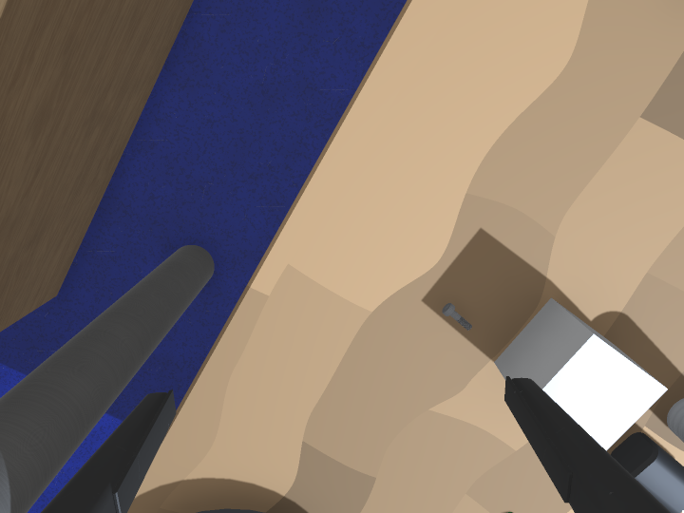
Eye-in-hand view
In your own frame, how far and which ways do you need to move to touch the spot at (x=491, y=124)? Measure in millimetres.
83 mm right, 60 mm up and 160 mm forward
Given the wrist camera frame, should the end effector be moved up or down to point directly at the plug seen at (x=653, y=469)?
Down
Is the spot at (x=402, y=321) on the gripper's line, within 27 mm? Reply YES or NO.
NO
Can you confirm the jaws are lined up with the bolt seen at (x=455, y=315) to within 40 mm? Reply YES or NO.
NO
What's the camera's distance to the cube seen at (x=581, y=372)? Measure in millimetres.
About 251 mm
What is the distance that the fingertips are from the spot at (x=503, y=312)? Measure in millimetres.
About 191 mm
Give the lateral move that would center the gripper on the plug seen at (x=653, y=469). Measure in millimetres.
184 mm right
